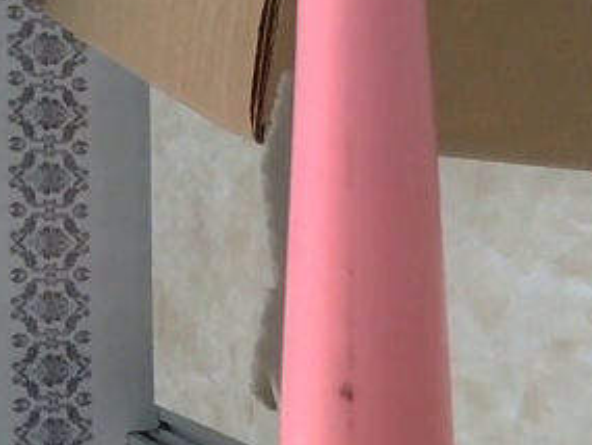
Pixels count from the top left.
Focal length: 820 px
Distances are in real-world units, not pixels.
how far between the spot at (214,92) and the spot at (217,344) about 45.6 centimetres
What is the distance between the camera and the spot at (455,107)? about 16.6 centimetres
From the spot at (489,53), how far is the spot at (84,227)? about 67.5 centimetres
closer one? the spot at (84,227) / the spot at (489,53) the spot at (489,53)
Say the depth of the spot at (217,344). about 59.9 centimetres
